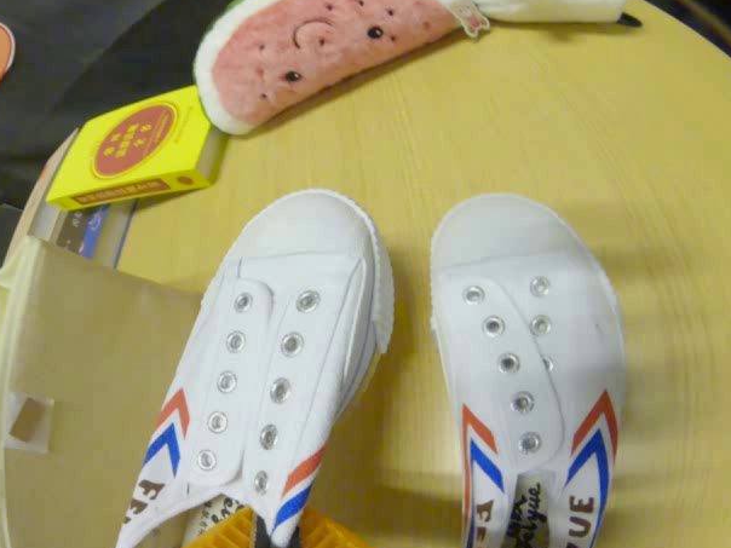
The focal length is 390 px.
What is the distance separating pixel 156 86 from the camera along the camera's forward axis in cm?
53.4

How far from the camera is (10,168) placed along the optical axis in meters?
0.570

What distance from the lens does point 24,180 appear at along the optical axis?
620 mm

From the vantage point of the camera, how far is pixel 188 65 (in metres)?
0.509

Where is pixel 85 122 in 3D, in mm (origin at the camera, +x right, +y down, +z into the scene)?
(-504, -370, 554)

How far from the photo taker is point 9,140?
50.4 centimetres

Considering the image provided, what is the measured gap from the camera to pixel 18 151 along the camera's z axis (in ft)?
1.774

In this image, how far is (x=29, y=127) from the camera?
504 millimetres

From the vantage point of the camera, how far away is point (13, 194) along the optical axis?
63.7 centimetres

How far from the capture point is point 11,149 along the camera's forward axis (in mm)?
526
